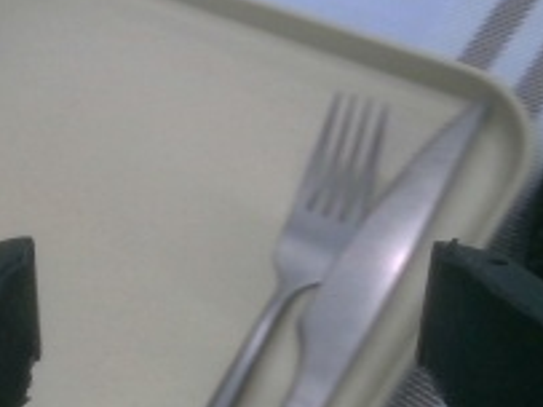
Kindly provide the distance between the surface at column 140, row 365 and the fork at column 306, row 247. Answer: 0.069m
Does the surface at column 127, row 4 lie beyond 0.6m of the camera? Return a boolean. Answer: false
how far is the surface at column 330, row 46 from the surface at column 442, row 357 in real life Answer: 0.161m
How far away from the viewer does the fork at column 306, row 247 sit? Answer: 0.200m
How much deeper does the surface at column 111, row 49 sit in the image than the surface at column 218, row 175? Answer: 0.041m
